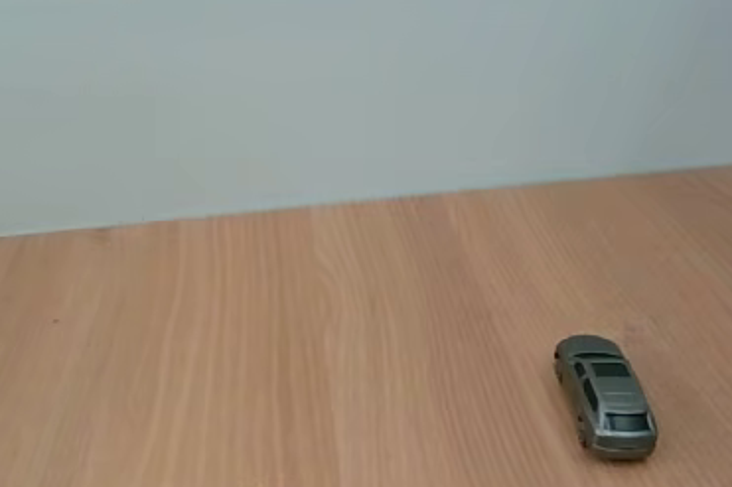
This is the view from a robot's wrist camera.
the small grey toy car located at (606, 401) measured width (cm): 2.7
